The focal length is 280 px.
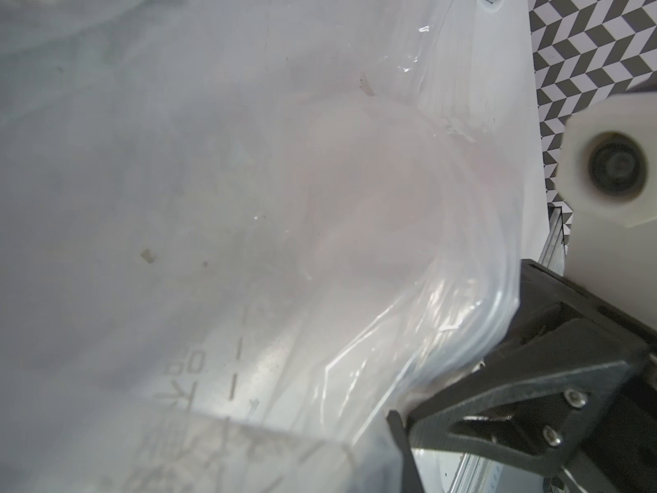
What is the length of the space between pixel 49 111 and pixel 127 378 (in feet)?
0.277

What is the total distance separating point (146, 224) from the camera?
11.0cm

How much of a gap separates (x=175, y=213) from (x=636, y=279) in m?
0.177

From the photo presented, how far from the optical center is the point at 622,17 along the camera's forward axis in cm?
31.7

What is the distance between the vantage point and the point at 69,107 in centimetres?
9.8

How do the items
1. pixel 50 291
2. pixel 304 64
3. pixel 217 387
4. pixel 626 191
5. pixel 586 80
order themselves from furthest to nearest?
pixel 586 80 → pixel 304 64 → pixel 217 387 → pixel 50 291 → pixel 626 191

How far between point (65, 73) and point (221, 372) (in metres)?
0.109

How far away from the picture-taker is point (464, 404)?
0.090m

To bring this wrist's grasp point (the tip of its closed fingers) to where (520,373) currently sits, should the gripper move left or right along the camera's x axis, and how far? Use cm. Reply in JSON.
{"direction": "right", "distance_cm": 5.4}

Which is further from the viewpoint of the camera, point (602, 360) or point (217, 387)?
point (217, 387)

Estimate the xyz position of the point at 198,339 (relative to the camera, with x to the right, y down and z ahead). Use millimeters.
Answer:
(-53, 36, 121)

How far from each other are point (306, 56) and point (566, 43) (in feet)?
1.474

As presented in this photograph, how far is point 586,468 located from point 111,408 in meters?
0.179

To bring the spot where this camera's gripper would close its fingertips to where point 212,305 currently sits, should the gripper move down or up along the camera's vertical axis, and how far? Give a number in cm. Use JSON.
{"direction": "up", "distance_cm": 2.9}

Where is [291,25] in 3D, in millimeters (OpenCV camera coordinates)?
(-17, -105, 146)

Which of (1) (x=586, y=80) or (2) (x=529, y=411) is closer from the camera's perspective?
(2) (x=529, y=411)

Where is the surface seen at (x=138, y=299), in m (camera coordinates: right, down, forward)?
(-0.068, 0.018, 0.110)

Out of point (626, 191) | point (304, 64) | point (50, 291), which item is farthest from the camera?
point (304, 64)

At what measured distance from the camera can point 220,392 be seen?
0.121 m

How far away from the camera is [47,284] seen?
0.314ft

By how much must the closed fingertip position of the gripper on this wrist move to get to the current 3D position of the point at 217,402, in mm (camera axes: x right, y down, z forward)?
(-58, 8, 27)

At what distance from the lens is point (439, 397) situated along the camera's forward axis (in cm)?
9.5

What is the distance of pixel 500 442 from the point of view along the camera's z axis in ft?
0.326

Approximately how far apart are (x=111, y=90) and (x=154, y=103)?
0.038ft

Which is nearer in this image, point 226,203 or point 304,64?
point 226,203

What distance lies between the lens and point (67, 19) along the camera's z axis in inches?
3.86

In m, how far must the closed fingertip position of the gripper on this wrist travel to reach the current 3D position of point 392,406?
0.018
